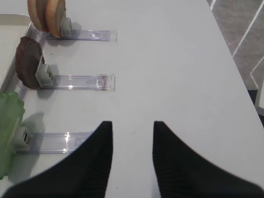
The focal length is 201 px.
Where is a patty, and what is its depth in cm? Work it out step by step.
Pixel: (28, 62)
Endpoints: (27, 87), (29, 37)
Size in pixels = sqrt((29 - 27)^2 + (87 - 37)^2) = 50 px
Physical size: about 7.3 cm
Distance from the camera = focal length * physical size / size in pixels = 201 * 7.3 / 50 = 29.3 cm
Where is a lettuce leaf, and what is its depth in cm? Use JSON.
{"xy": [9, 124], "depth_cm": 24.3}
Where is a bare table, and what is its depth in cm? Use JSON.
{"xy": [173, 62], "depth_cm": 42.7}
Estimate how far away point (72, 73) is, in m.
0.381
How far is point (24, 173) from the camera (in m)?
0.264
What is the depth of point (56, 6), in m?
0.355
